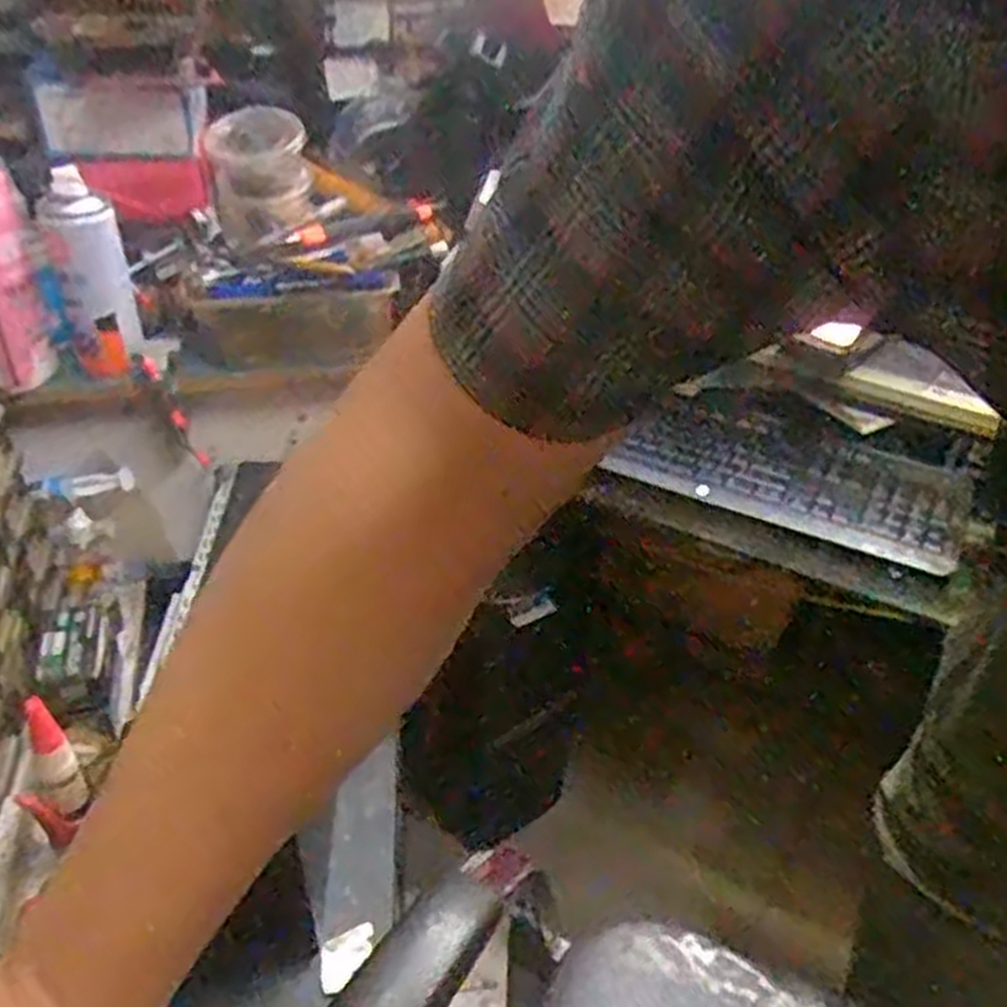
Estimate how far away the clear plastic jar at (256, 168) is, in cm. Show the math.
Endpoints: (248, 106), (248, 248)
Real size ≈ 11.8 cm
Apparent size = 248 − 106 = 142 px
Focal length ≈ 950 px
Depth = focal length × real size ÷ apparent size = 950 × 11.8 ÷ 142 = 78.9 cm
